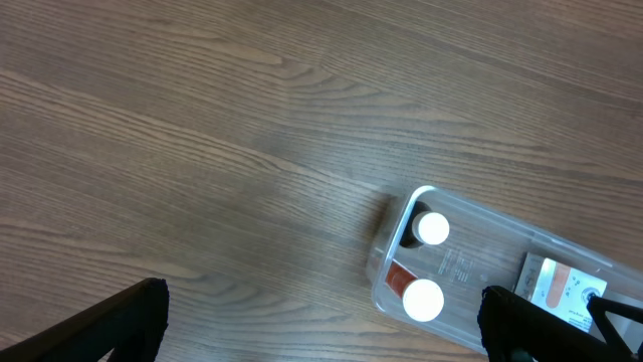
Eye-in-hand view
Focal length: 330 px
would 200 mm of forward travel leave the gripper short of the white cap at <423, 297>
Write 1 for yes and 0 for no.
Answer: 0
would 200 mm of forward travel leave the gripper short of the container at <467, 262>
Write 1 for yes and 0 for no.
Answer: 1
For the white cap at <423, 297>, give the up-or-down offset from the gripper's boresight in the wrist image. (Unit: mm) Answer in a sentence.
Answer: In gripper coordinates, the vertical delta from the gripper's pointing axis to the white cap at <423, 297> is 130 mm down.
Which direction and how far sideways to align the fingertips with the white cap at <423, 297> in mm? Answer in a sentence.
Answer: To line the gripper up with the white cap at <423, 297>, it needs to move 83 mm right.
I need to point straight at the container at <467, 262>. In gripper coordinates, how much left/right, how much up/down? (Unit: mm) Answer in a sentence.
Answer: To center the container at <467, 262> on the tool axis, the gripper moves 185 mm right and 204 mm down.
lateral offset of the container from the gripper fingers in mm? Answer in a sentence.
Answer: With respect to the gripper tips, the lateral displacement of the container is 185 mm right.
